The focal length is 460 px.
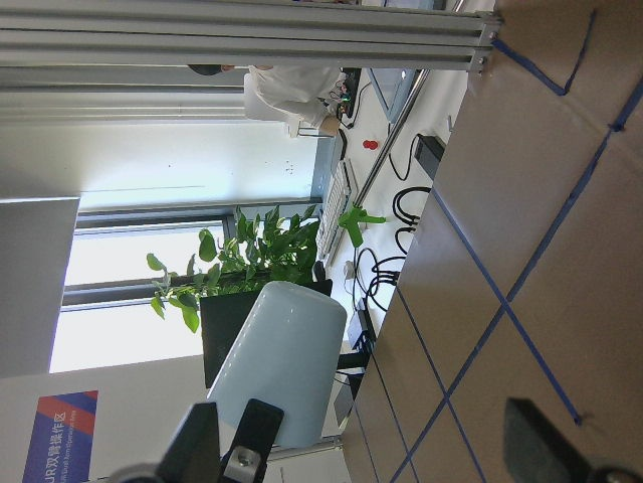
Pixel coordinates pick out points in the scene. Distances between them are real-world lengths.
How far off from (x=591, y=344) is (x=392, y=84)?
2.233 ft

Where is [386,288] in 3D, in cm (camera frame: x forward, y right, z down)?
(106.5, 13.6, 11.3)

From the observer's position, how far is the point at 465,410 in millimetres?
705

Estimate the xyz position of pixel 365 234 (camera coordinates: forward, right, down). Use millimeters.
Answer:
(1273, 105, -11)

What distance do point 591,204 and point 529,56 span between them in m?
0.182

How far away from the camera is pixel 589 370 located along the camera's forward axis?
46.8cm

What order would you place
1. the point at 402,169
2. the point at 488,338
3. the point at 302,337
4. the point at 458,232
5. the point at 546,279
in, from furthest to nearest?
the point at 402,169 → the point at 458,232 → the point at 488,338 → the point at 546,279 → the point at 302,337

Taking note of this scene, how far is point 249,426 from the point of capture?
0.264m

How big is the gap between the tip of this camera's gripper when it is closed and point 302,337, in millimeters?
126

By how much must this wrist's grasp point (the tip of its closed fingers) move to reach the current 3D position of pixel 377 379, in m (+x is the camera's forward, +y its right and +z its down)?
(0.915, 0.105, 0.265)

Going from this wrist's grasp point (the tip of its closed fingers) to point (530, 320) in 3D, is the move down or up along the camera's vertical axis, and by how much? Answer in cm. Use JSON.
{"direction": "down", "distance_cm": 3.6}

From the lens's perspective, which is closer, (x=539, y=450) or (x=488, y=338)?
(x=539, y=450)

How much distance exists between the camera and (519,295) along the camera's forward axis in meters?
0.560

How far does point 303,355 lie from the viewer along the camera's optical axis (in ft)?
0.916

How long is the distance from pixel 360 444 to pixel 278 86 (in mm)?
1186

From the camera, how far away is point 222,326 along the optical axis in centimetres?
111.5

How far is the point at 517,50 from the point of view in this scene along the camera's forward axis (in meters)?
0.529

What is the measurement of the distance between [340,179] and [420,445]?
2.472 feet

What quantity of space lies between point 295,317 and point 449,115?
629mm

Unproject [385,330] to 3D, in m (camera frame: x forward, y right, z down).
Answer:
(0.997, 0.125, 0.196)

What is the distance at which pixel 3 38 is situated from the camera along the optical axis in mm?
441

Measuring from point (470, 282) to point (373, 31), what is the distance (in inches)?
14.16

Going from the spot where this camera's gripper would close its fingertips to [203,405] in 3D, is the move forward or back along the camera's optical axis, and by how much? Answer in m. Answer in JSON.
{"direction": "back", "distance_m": 0.020}

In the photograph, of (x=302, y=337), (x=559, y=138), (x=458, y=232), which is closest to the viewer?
(x=302, y=337)

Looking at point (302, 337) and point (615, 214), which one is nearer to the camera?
point (302, 337)

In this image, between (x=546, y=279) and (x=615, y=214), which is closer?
(x=615, y=214)

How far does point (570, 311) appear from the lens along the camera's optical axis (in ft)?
1.592
